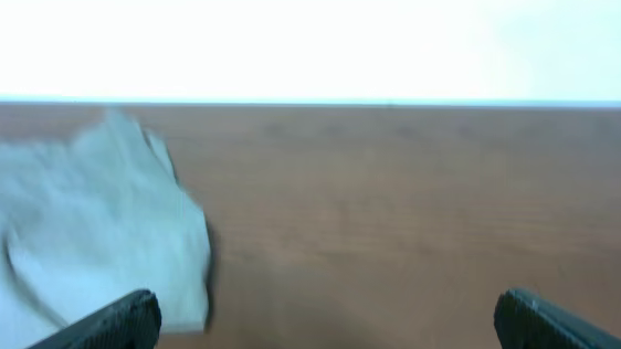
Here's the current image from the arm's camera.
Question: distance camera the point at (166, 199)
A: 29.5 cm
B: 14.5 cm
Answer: A

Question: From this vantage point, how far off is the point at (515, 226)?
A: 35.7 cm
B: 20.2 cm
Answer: A

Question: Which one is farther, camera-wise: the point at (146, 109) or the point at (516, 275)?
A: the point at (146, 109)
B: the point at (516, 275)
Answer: A

